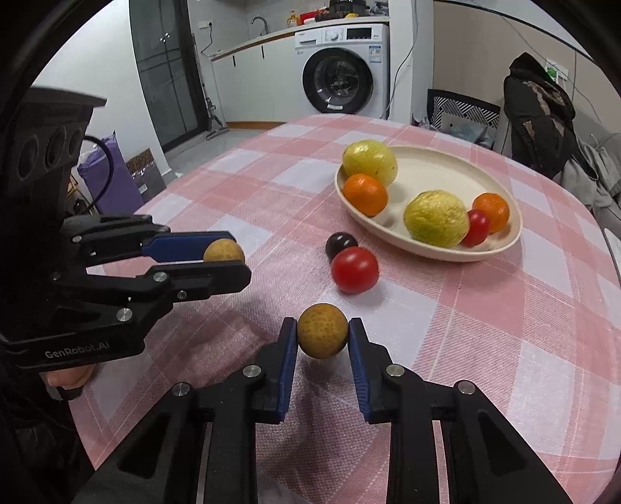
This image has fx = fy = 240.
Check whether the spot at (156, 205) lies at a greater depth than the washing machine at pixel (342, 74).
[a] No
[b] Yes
[a] No
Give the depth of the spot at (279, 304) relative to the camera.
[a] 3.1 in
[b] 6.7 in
[b] 6.7 in
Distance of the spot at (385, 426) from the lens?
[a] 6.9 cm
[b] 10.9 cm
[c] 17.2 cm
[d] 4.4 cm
[b] 10.9 cm
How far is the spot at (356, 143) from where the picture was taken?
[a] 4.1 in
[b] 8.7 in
[b] 8.7 in
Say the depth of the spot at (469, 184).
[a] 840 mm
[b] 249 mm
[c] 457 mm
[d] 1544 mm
[b] 249 mm
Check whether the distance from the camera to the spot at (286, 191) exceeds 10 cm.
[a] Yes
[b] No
[a] Yes
